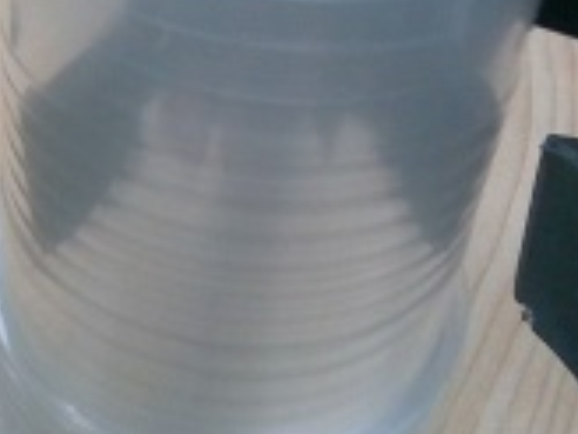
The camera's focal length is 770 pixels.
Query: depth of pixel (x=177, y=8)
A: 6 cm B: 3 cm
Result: A
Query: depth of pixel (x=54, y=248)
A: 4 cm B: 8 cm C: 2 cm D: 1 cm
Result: B
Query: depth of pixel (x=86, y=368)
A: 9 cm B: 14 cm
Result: A
